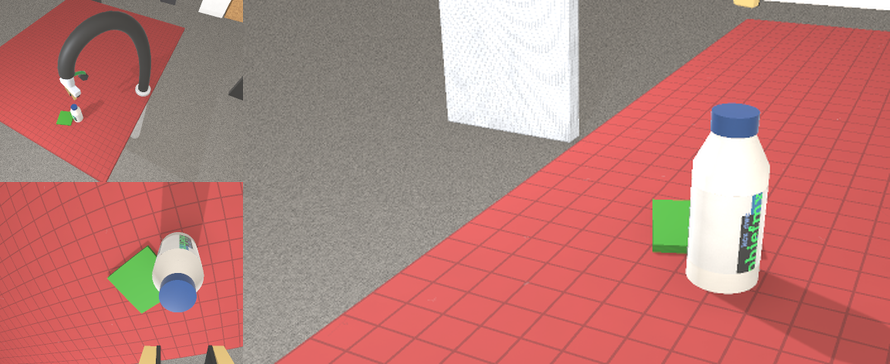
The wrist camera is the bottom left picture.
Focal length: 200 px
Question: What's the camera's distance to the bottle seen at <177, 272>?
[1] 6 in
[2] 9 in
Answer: 1

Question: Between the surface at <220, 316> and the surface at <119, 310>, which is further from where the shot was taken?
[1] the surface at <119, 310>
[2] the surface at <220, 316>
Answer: 1

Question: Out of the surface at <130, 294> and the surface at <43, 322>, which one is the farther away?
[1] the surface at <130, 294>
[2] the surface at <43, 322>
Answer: 2

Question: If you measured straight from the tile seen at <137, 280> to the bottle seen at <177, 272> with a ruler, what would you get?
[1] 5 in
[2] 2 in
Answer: 1

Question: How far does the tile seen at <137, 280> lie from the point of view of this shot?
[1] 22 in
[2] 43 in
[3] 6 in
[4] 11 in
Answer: 4

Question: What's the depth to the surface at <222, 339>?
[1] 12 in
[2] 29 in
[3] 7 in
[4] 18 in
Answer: 1

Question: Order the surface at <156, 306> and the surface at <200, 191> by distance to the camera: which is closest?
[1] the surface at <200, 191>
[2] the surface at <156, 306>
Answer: 1

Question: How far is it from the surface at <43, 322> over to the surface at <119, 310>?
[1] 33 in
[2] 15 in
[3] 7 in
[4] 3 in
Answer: 3

